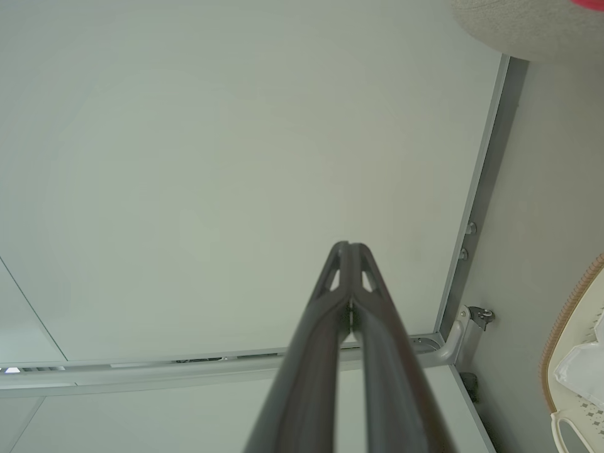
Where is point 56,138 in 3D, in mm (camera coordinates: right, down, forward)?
(-497, -179, 672)

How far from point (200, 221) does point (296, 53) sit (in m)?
0.432

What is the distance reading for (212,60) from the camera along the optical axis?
23.71 inches

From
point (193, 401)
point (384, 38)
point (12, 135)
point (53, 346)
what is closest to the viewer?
point (384, 38)

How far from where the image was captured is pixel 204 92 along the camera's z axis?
0.631 metres

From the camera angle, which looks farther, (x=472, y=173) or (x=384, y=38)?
(x=472, y=173)

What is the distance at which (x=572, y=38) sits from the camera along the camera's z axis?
19.6cm

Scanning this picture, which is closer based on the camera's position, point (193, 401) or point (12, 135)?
point (12, 135)

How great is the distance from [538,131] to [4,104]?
1.067m

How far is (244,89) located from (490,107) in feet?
1.709

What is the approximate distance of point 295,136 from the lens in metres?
0.669

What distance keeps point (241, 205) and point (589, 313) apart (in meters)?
0.670

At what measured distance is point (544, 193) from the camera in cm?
56.7

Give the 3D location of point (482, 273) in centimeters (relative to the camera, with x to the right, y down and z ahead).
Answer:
(49.7, 13.0, 79.8)

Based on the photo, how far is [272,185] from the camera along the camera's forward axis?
0.726m

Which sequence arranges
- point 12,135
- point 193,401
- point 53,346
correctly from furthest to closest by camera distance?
point 53,346 > point 193,401 > point 12,135

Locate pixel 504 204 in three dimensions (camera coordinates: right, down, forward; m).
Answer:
(0.493, -0.053, 0.700)

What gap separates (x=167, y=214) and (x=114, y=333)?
0.452 metres

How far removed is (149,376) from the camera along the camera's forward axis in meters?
0.886

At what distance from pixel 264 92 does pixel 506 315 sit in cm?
75.7

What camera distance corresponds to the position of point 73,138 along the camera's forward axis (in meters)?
0.672

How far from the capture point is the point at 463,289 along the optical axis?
90.8 cm

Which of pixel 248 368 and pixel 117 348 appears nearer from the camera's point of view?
pixel 248 368
